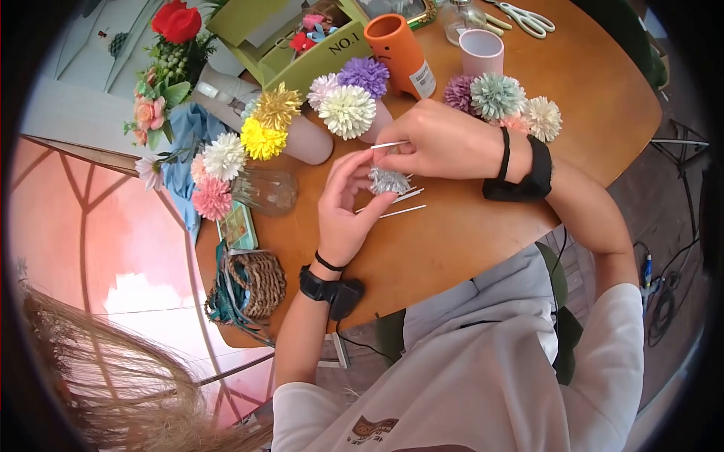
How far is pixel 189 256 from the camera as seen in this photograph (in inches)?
33.06

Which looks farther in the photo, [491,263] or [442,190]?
[442,190]

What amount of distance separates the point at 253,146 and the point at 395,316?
55.7 cm

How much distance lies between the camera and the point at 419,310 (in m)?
0.548

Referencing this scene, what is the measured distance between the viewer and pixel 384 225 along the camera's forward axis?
1.099 ft

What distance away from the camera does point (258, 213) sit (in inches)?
17.50

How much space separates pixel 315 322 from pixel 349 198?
19.3cm

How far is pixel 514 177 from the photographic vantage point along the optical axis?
17.6cm

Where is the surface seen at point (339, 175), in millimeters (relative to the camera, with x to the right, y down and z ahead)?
(-27, -52, 260)

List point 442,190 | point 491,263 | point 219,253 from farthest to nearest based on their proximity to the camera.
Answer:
1. point 219,253
2. point 442,190
3. point 491,263

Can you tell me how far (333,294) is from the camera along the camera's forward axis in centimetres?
31.6

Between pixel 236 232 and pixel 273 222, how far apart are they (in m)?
0.105

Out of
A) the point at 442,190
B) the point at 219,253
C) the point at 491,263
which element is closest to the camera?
the point at 491,263

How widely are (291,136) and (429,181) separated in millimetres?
204

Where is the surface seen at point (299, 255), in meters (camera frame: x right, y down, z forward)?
(-0.115, 0.062, 0.399)

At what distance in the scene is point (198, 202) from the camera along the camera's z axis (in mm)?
244

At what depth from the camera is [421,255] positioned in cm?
31.0

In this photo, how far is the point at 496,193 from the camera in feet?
0.734

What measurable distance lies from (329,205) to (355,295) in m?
0.128

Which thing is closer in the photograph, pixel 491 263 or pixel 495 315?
pixel 491 263

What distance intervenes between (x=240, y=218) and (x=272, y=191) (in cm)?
10.3

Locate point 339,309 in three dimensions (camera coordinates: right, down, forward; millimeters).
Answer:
(-35, 129, 319)
